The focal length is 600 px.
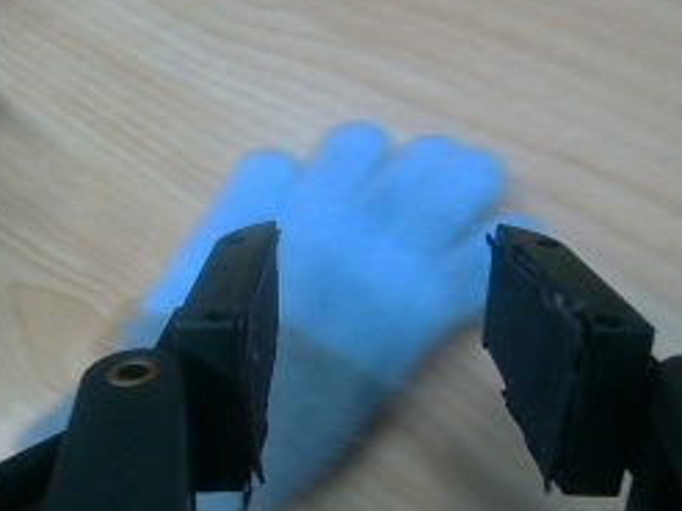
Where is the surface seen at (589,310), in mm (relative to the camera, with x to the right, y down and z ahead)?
(30, 7, 74)

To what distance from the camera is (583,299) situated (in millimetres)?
78

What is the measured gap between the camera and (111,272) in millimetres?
173

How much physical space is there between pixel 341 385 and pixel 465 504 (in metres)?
0.038

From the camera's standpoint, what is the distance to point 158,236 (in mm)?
177

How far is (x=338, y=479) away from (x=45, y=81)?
0.568ft

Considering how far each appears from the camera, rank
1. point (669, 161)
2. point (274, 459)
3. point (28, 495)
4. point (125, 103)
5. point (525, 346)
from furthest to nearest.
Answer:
point (125, 103), point (669, 161), point (274, 459), point (525, 346), point (28, 495)

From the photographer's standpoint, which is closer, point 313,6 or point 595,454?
point 595,454

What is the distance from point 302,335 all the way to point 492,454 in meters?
0.052

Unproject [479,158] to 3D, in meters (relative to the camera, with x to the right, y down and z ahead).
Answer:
(0.039, -0.028, 0.171)

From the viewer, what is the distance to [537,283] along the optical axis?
0.281ft

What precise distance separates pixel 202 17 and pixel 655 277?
0.568 ft

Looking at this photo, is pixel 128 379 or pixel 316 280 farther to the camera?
pixel 316 280

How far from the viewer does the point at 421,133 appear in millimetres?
183

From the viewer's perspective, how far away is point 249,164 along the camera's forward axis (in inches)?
7.09

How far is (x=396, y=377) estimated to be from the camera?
5.83 inches

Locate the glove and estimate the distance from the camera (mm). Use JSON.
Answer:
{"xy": [349, 249], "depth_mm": 155}

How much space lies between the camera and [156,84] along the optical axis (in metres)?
0.206
